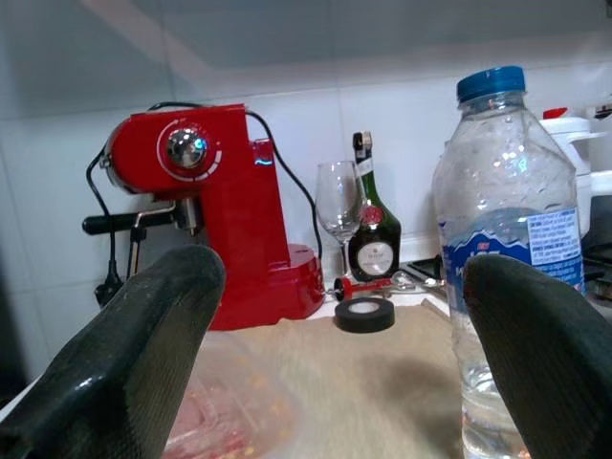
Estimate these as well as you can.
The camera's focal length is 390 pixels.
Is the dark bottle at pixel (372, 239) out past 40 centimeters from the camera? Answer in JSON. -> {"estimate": true}
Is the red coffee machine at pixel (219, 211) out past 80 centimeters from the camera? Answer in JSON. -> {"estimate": false}
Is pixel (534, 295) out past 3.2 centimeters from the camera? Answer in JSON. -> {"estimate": true}
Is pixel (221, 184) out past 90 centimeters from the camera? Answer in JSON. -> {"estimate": false}
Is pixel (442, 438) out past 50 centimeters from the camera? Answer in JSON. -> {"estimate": false}
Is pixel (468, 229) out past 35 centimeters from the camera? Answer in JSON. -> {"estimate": false}
